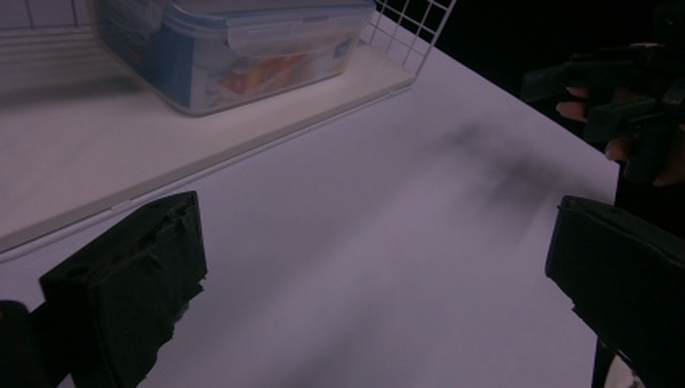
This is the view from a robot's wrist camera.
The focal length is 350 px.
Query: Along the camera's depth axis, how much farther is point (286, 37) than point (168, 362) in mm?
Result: 98
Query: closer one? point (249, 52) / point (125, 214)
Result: point (125, 214)
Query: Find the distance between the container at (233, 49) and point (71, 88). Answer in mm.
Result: 100
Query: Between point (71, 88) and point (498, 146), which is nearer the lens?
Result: point (71, 88)
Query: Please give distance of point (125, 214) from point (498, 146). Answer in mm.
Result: 354
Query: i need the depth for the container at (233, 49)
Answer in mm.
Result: 208
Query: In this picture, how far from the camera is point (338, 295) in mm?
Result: 187
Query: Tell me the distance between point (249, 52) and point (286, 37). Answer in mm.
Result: 31
